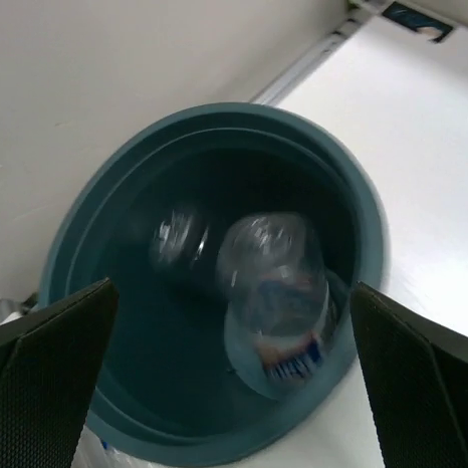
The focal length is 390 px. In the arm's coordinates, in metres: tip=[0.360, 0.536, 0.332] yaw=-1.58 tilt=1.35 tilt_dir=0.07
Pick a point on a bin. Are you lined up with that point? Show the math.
Bin: at (218, 111)
Going straight down, the gripper lands at: (349, 383)
Error right in the image ~ -0.035 m
Error up in the image ~ 0.151 m
Image right, in the arm's axes = (cos(yaw), sin(yaw)) = (cos(-1.58), sin(-1.58)) = (-0.009, -1.000)
Image up, in the arm's axes = (-sin(yaw), cos(yaw)) = (1.000, -0.009)
Move = error right * image right + error up * image up = -0.035 * (-0.009, -1.000) + 0.151 * (1.000, -0.009) = (0.151, 0.034) m
New position = tip + move = (0.360, 0.536) + (0.151, 0.034) = (0.511, 0.570) m
Distance to move = sqrt(0.151**2 + 0.034**2) = 0.155 m
Lined up (within 0.02 m)? 0.155 >= 0.02, so no
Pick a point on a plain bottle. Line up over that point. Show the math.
Plain bottle: at (177, 241)
Going straight down, the gripper lands at: (349, 383)
Error right in the image ~ -0.112 m
Error up in the image ~ 0.103 m
Image right, in the arm's axes = (cos(yaw), sin(yaw)) = (cos(-1.58), sin(-1.58)) = (-0.009, -1.000)
Image up, in the arm's axes = (-sin(yaw), cos(yaw)) = (1.000, -0.009)
Move = error right * image right + error up * image up = -0.112 * (-0.009, -1.000) + 0.103 * (1.000, -0.009) = (0.104, 0.111) m
New position = tip + move = (0.360, 0.536) + (0.104, 0.111) = (0.464, 0.647) m
Distance to move = sqrt(0.104**2 + 0.111**2) = 0.152 m
Lined up before moving (within 0.02 m)? 0.152 >= 0.02, so no
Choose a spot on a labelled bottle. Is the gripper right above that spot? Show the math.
Labelled bottle: at (273, 291)
Going straight down, the gripper lands at: (349, 383)
Error right in the image ~ -0.023 m
Error up in the image ~ 0.044 m
Image right, in the arm's axes = (cos(yaw), sin(yaw)) = (cos(-1.58), sin(-1.58)) = (-0.009, -1.000)
Image up, in the arm's axes = (-sin(yaw), cos(yaw)) = (1.000, -0.009)
Move = error right * image right + error up * image up = -0.023 * (-0.009, -1.000) + 0.044 * (1.000, -0.009) = (0.044, 0.023) m
New position = tip + move = (0.360, 0.536) + (0.044, 0.023) = (0.404, 0.559) m
Distance to move = sqrt(0.044**2 + 0.023**2) = 0.050 m
Lined up (within 0.02 m)? 0.050 >= 0.02, so no
